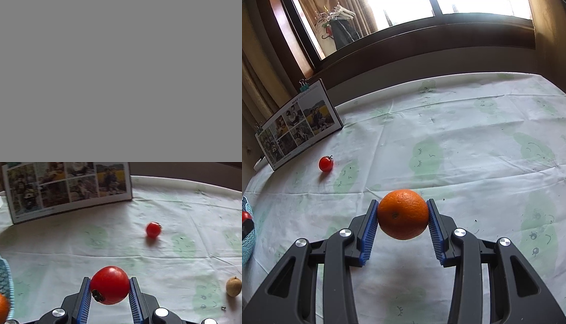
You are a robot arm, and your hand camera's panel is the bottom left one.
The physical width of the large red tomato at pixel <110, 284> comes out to 0.029 meters.
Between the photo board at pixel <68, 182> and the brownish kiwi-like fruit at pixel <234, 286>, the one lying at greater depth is the photo board.
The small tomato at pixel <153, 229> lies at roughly 0.265 meters from the camera.
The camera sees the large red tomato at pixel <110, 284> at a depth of 0.106 meters.
